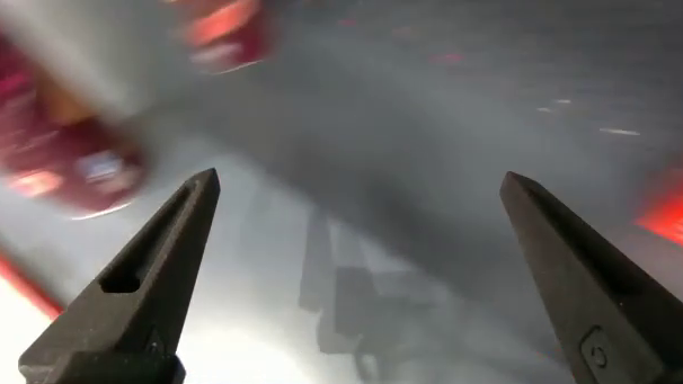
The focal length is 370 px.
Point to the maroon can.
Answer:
[55, 149]

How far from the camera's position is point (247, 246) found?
0.26m

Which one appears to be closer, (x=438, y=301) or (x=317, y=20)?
(x=438, y=301)

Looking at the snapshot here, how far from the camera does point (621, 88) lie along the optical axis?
1.001 ft

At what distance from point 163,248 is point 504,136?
0.29m

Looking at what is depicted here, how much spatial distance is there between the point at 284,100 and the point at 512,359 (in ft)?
0.85

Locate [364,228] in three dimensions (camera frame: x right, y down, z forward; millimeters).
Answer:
(17, 27, 274)

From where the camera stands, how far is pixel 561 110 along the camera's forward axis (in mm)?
318

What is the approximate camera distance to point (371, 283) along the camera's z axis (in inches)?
10.08

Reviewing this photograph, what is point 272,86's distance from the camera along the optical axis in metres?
0.33

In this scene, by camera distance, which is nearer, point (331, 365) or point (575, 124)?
point (331, 365)

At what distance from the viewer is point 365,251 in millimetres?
266

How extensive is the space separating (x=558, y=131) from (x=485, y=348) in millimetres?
192

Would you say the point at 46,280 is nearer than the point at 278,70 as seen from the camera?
Yes

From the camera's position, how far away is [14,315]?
23.9cm

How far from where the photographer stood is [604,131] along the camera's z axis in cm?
31.0

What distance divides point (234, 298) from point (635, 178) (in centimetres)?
32.3

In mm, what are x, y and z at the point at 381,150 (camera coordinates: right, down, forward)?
(33, -34, 303)
